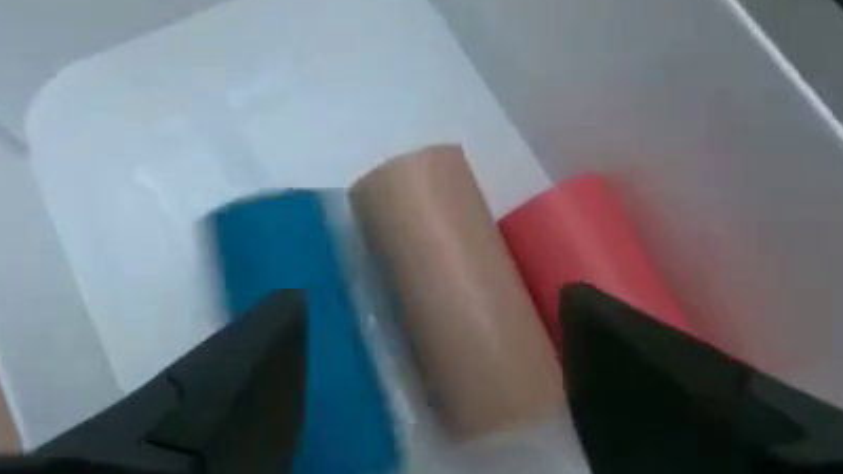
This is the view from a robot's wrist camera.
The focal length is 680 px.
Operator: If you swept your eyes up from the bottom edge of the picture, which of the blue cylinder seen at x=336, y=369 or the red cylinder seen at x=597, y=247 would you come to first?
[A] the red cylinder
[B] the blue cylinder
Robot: B
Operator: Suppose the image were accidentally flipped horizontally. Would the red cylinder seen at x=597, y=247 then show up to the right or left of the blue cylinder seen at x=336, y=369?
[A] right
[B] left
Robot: B
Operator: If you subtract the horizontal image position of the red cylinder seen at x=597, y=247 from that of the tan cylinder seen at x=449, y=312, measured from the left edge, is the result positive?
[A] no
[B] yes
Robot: A
